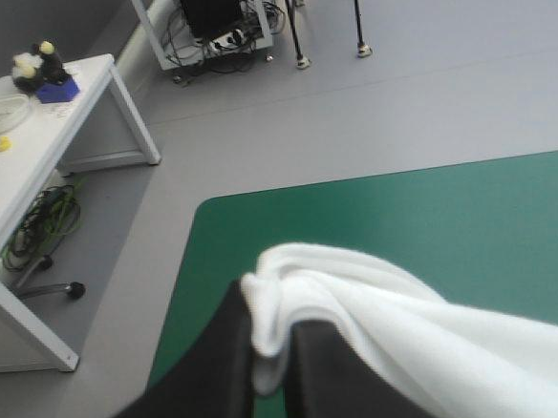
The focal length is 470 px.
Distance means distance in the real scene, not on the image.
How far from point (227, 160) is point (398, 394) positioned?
98.62 inches

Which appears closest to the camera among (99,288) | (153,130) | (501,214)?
(501,214)

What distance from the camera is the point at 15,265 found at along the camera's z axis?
2295 mm

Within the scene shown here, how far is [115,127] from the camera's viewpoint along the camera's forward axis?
8.315 feet

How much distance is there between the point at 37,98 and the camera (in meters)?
1.634

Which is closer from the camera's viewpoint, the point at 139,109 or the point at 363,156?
the point at 363,156

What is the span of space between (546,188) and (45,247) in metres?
2.289

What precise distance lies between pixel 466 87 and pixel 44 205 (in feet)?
7.639

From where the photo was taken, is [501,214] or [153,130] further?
[153,130]

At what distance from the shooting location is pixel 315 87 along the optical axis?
9.388ft

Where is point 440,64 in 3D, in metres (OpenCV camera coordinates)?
(0.922, -0.828, 2.701)

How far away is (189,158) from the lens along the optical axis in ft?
8.666

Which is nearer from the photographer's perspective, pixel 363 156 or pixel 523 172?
pixel 523 172

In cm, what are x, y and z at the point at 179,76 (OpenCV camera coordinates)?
(-73.0, -96.9, 340.8)

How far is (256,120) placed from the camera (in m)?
2.761

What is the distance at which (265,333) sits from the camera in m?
0.101

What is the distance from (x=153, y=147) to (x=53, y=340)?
1.274 m

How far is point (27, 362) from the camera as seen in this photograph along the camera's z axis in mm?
1766

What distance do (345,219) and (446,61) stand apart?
7.555 feet

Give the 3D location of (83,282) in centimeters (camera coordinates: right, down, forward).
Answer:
(-88.1, 33.3, 213.9)

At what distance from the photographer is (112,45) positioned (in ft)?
11.095

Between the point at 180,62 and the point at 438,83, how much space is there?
175.9 centimetres

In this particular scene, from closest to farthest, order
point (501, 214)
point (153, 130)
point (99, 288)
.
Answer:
point (501, 214) < point (99, 288) < point (153, 130)
